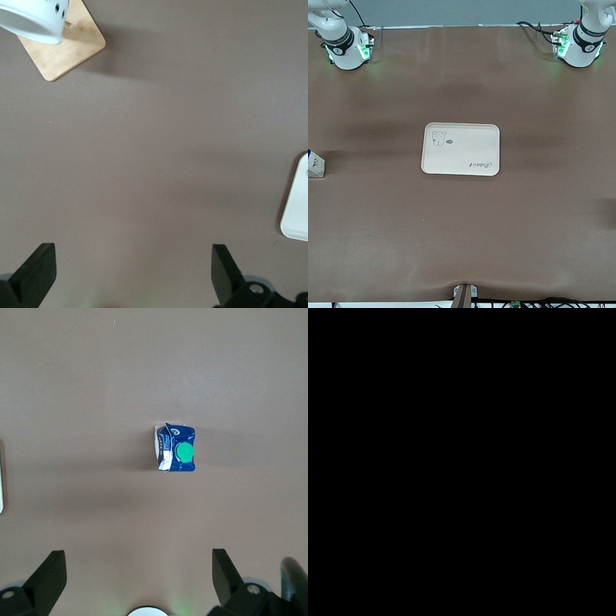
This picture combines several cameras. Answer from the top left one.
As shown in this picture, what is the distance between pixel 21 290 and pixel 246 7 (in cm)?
65.0

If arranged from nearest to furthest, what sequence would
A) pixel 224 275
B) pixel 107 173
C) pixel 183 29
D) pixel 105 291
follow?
1. pixel 224 275
2. pixel 183 29
3. pixel 107 173
4. pixel 105 291

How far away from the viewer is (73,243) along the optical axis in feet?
2.190

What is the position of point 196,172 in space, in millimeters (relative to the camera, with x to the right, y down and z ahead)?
(102, 45, 637)

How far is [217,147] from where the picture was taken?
0.626m

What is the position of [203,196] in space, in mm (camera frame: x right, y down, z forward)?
(121, 104, 646)

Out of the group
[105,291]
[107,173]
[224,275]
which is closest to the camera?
[224,275]

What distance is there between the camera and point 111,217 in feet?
2.150

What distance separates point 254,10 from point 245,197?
1.385 feet

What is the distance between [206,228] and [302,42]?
479 millimetres

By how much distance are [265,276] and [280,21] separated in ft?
2.018

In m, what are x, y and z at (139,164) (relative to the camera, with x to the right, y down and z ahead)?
(-0.034, 0.026, 0.633)

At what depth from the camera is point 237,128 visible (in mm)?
619

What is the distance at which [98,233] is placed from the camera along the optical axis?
0.663 meters

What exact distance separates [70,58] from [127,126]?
0.642 feet

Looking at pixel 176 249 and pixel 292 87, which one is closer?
pixel 292 87

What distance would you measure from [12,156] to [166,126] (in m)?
0.378

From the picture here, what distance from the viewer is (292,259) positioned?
67.2 centimetres

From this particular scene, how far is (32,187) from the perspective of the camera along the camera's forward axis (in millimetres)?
643

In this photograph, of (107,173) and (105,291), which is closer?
(107,173)

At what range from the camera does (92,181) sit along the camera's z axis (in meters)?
0.640

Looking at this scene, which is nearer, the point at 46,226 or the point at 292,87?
the point at 292,87

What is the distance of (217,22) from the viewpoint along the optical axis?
1.907ft
